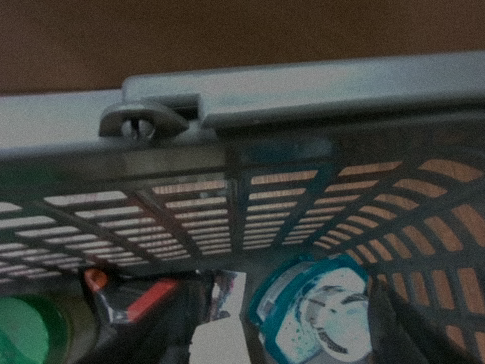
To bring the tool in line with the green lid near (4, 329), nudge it left.
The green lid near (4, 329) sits 0.21 meters from the camera.
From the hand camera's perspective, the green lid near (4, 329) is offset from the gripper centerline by 0.10 meters down.
